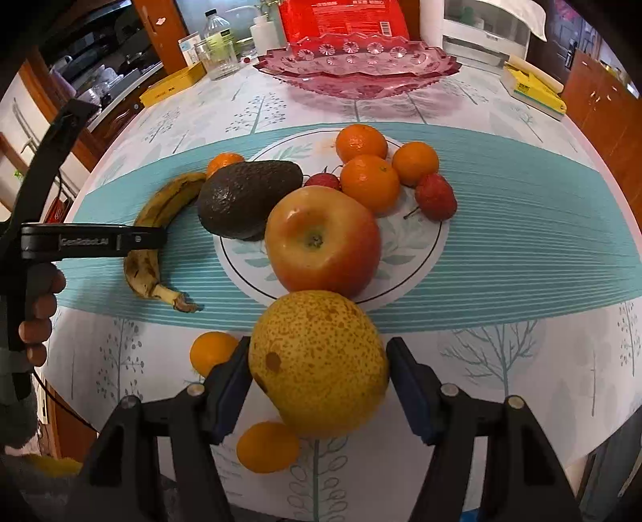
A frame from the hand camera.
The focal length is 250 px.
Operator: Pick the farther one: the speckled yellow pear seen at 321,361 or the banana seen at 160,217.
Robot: The banana sits farther back.
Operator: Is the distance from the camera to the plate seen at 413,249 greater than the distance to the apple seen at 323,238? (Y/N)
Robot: Y
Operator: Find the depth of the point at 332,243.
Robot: The camera is 12.0cm from the point at 332,243.
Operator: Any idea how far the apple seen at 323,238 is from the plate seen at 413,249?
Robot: Roughly 8.0cm.
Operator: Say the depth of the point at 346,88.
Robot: The depth is 20.1cm.
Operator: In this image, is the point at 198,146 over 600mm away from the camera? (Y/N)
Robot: N
